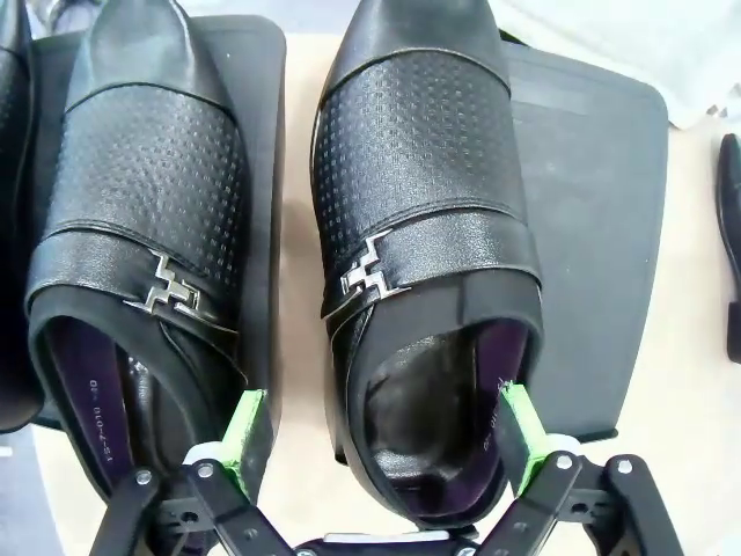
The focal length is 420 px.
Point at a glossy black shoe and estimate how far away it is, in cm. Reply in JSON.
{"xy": [431, 309], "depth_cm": 13.3}
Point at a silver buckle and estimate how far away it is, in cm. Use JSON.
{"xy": [181, 290], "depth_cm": 13.7}
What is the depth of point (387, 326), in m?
0.138
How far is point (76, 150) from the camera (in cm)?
14.0
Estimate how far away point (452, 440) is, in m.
0.199
